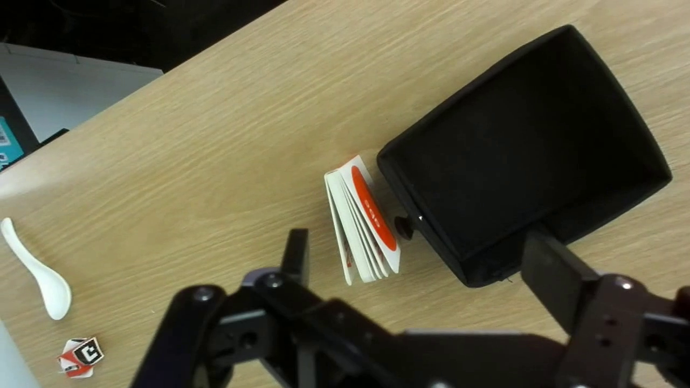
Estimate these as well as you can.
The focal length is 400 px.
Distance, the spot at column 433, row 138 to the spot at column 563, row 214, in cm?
13.0 cm or so.
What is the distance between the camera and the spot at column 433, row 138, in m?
Its depth is about 0.363 m.
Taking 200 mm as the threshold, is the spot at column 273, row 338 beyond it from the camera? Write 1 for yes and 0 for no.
0
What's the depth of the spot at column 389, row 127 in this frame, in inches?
14.7 in or so.
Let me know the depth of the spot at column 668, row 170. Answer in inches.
Somewhere near 10.8 in.
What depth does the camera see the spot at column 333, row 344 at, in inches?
Its depth is about 3.3 in.
